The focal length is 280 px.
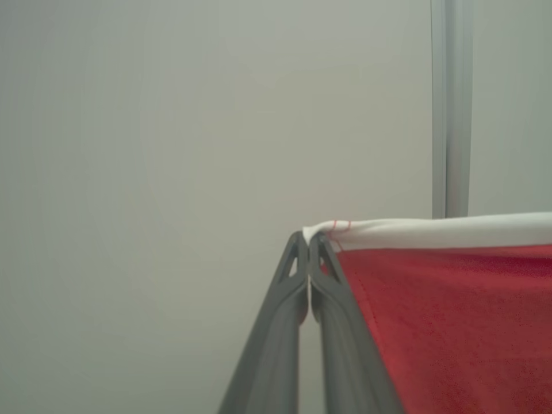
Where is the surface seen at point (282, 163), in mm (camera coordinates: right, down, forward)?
(9, -58, 388)

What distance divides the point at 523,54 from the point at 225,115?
494mm

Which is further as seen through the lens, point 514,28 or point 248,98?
point 514,28

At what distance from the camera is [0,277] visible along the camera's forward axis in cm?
34.9

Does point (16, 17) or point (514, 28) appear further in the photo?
point (514, 28)

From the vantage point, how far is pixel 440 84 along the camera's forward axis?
1.347 ft

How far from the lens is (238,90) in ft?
1.20

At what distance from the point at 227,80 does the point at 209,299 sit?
11.26 inches

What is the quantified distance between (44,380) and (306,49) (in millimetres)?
543

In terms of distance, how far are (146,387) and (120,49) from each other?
16.93 inches

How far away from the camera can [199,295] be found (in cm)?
39.4

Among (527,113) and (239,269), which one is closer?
(239,269)

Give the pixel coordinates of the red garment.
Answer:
(491, 322)

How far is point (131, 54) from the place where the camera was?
1.126 feet

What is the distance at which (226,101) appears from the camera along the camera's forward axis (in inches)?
14.41

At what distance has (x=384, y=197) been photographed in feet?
1.38

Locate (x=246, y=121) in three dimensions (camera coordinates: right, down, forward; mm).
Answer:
(-36, -109, 373)

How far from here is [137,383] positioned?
1.296 ft
